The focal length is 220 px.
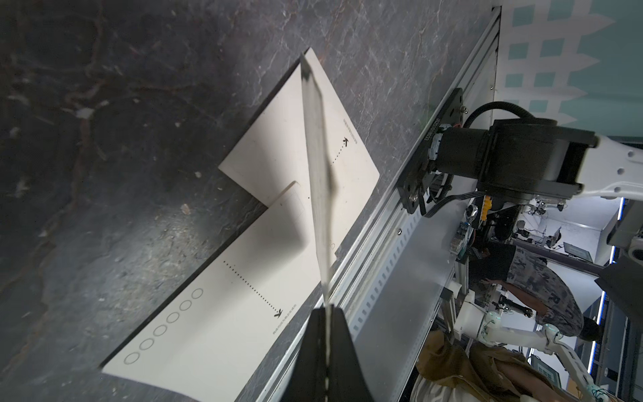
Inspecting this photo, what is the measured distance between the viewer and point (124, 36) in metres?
0.09

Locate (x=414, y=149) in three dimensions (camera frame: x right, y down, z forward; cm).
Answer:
(12.1, -5.7, 30.3)

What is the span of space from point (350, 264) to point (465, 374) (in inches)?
31.93

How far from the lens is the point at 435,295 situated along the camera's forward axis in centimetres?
58.9

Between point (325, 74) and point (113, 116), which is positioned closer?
point (113, 116)

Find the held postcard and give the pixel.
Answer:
(318, 156)

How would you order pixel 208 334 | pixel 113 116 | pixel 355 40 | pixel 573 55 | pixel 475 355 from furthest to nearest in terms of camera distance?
pixel 475 355
pixel 573 55
pixel 355 40
pixel 208 334
pixel 113 116

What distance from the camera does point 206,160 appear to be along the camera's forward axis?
0.404 ft

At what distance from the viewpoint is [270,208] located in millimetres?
159

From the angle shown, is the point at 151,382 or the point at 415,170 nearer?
the point at 151,382

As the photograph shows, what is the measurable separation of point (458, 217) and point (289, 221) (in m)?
0.52

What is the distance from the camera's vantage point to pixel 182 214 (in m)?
0.12

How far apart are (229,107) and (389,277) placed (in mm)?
311

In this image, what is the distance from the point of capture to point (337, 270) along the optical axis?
243mm

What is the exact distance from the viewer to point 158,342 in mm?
128

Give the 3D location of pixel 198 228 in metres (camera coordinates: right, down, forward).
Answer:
(-0.072, 0.018, 0.128)

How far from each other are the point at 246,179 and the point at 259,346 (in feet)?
0.43

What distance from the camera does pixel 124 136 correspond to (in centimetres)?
9.8
